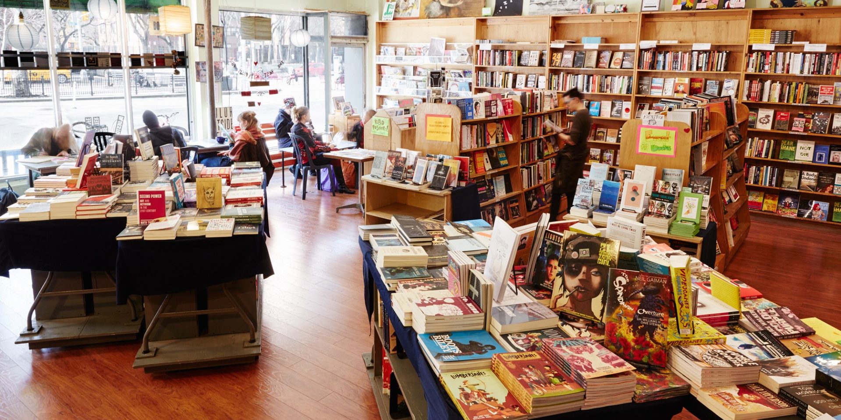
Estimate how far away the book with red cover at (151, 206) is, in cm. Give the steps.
Edges: (146, 189), (146, 224)
Actual size: about 22.8 cm
Size in pixels = 224 - 189 = 35 px
Focal length: about 590 px
Distance = focal length * actual size / size in pixels = 590 * 22.8 / 35 = 384.3 cm
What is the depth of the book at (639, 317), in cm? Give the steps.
Edges: (639, 271), (639, 363)
Actual size: about 35.1 cm
Size in pixels = 363 - 271 = 92 px
Distance = focal length * actual size / size in pixels = 590 * 35.1 / 92 = 225.1 cm
